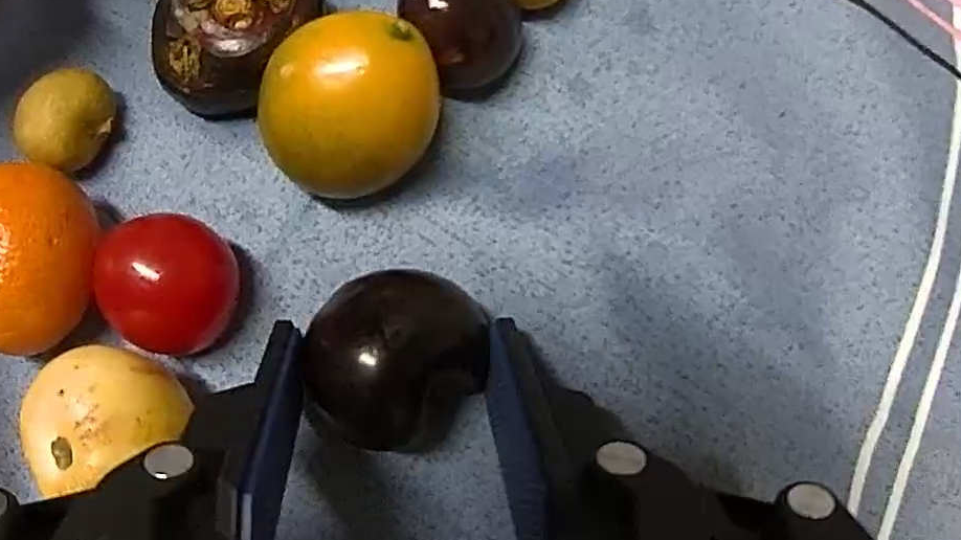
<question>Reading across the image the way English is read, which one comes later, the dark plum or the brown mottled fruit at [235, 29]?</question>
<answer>the dark plum</answer>
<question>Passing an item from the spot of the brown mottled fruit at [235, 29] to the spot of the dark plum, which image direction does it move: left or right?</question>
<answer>right</answer>
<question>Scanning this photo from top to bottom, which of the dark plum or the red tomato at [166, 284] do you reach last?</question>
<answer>the dark plum</answer>
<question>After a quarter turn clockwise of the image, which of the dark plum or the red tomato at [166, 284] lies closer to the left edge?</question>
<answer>the dark plum</answer>
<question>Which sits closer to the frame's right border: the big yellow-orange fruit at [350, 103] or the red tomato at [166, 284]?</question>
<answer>the big yellow-orange fruit</answer>
